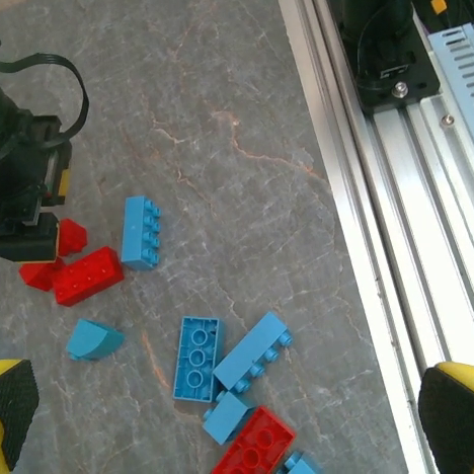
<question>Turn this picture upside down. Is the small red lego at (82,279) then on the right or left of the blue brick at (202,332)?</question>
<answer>right</answer>
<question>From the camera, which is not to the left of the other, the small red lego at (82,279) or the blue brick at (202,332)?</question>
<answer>the blue brick</answer>
